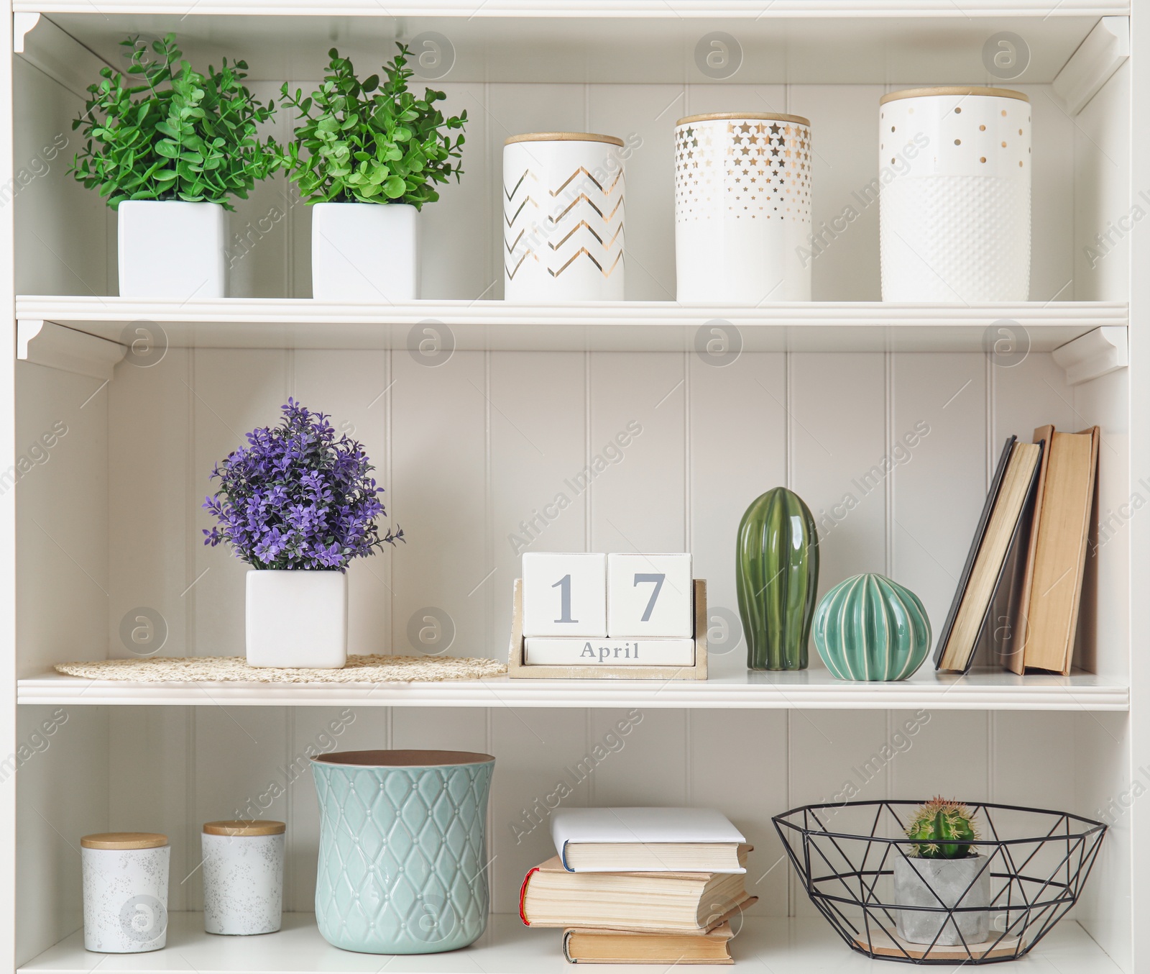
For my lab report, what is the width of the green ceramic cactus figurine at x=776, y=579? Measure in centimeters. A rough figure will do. Close to 7 cm.
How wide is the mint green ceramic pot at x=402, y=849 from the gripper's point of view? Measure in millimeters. Somewhere near 163 mm.
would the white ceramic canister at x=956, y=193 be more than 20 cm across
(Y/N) N
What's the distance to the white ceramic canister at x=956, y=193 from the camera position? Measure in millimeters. It's 1420 mm away.
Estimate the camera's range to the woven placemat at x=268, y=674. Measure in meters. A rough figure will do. 1.42 m, roughly.
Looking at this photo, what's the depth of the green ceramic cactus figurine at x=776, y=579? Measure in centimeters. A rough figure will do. Approximately 151 cm.
